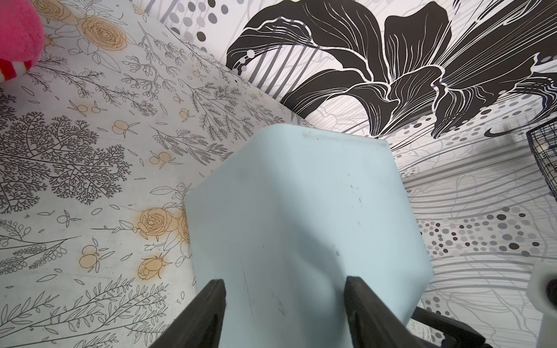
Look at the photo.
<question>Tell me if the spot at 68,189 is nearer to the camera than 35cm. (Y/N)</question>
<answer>Y.</answer>
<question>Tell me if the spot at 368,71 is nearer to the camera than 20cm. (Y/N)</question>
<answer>N.</answer>
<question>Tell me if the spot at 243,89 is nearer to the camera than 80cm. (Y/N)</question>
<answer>Y.</answer>
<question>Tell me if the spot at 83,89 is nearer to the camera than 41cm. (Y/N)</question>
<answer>Y.</answer>
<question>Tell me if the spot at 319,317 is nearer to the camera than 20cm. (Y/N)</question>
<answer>Y.</answer>
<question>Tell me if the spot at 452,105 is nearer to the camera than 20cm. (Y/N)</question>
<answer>N.</answer>
